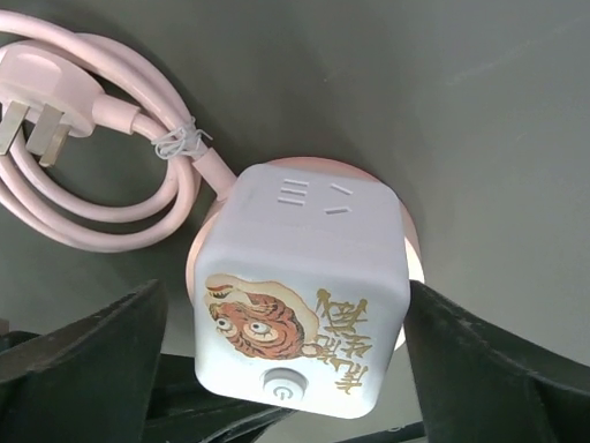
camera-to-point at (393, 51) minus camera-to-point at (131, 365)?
by 5.2 centimetres
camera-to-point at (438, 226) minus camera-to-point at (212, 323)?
by 7.9 centimetres
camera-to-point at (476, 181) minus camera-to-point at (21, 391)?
by 11.9 centimetres
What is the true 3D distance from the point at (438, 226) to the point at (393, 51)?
Best guess: 7.7 centimetres.
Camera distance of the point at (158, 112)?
The camera is 16.8 centimetres from the point at (158, 112).
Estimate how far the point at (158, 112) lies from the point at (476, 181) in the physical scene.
Around 12.9 centimetres.
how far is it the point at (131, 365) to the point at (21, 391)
Roughly 4.6 centimetres in a straight line.
